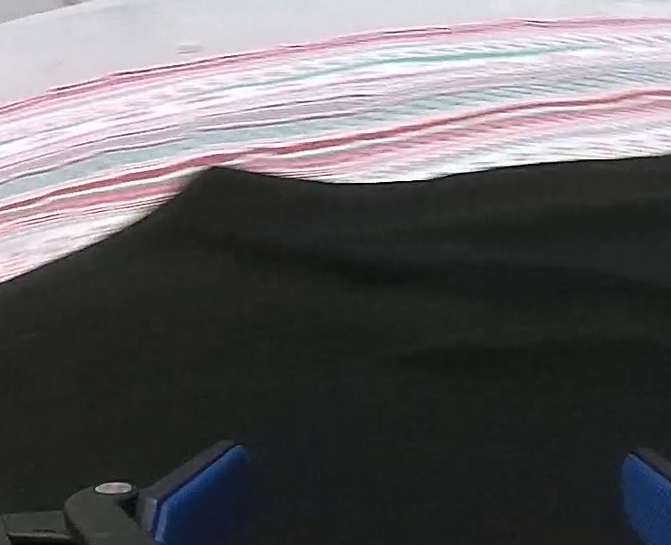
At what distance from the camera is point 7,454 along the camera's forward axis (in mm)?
213

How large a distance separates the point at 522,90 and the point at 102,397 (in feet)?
1.380

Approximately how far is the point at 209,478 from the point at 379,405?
0.101 metres

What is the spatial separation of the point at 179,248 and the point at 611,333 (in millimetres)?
198

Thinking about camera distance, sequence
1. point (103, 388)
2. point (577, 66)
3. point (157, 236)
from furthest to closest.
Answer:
point (577, 66), point (157, 236), point (103, 388)

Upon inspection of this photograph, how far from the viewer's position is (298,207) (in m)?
0.339

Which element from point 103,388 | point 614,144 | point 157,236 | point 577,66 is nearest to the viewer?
point 103,388

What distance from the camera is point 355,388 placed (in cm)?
22.9

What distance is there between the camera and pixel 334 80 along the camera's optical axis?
582 millimetres

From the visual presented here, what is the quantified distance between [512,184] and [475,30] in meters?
0.442

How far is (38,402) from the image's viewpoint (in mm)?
236

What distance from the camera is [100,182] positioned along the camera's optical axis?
17.40 inches

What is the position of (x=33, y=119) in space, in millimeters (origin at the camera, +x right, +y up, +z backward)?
(-299, 148, -607)

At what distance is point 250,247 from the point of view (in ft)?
1.034

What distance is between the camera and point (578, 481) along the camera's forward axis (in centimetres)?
18.2

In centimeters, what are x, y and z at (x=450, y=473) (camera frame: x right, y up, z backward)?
(3.3, -5.9, -19.0)

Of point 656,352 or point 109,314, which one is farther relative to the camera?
point 109,314

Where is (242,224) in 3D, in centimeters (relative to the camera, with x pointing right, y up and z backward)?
(-4.6, 2.4, -33.0)

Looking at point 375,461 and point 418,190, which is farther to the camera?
point 418,190

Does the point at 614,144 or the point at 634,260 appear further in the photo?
the point at 614,144

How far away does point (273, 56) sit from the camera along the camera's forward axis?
686mm

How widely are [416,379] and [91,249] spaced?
18.9 centimetres

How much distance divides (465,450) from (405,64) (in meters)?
0.486
